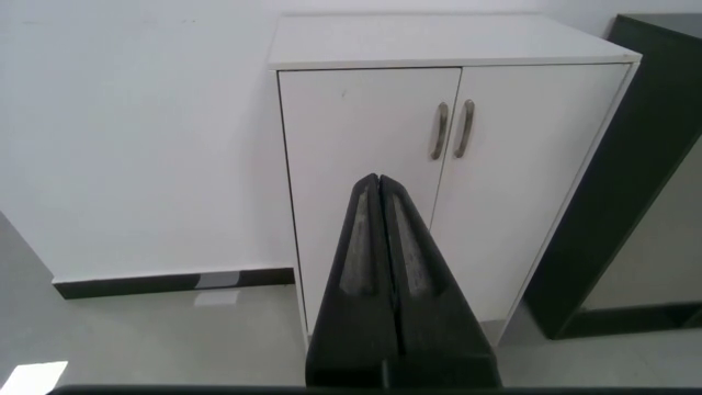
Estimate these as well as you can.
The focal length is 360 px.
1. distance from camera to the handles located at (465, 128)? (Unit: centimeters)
49.1 cm.
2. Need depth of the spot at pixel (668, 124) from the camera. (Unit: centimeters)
55.9 cm.
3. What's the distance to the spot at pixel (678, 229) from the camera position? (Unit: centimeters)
66.1 cm.
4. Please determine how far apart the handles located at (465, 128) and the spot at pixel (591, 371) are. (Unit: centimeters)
74.9 cm.
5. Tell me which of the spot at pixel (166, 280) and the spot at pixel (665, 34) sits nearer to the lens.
The spot at pixel (665, 34).
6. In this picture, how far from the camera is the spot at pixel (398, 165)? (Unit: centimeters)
52.7 cm.
